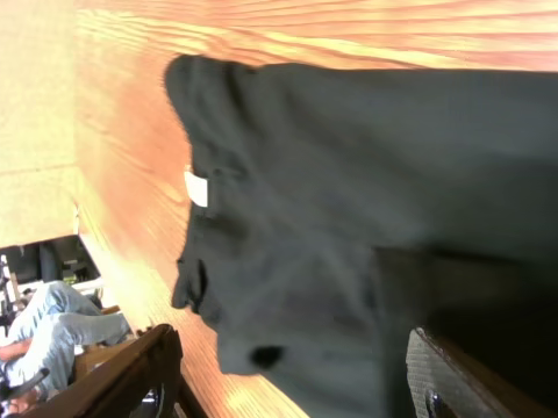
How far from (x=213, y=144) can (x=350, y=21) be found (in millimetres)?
127

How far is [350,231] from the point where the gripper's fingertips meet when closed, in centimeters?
9.7

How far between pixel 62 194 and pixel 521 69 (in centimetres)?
81.6

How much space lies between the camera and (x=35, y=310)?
1.889m

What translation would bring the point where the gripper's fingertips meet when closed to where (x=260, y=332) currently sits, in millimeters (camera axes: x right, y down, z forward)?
(-14, 43, 142)

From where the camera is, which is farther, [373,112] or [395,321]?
[373,112]

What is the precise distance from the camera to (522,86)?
0.471 feet

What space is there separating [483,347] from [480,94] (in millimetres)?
105

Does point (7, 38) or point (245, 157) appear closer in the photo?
point (245, 157)

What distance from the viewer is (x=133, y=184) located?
1.632 feet

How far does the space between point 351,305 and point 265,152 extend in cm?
9.7

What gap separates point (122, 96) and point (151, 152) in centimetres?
11.8

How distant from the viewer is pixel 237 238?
27.8 cm

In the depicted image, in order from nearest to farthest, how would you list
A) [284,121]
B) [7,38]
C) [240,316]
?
[284,121] → [240,316] → [7,38]

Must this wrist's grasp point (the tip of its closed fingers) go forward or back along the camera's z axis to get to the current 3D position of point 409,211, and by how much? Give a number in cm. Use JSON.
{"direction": "forward", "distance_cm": 7.1}

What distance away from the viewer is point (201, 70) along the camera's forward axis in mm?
259

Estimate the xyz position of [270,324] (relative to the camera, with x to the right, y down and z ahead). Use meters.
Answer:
(-0.005, 0.070, 0.231)

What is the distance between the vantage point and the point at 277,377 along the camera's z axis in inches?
10.31

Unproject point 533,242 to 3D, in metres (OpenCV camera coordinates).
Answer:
(0.098, 0.013, 0.140)

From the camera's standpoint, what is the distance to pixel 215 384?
36.7cm

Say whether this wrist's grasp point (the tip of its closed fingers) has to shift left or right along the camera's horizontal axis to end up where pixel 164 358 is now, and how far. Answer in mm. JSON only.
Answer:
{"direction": "left", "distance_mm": 29}

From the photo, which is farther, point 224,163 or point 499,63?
point 224,163

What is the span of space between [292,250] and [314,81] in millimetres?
100

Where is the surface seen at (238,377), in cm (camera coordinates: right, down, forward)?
(-3.5, 14.9, 33.3)

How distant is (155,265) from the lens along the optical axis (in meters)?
0.464

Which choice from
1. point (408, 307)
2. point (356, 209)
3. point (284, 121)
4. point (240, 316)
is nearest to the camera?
point (408, 307)

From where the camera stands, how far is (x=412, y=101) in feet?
0.584
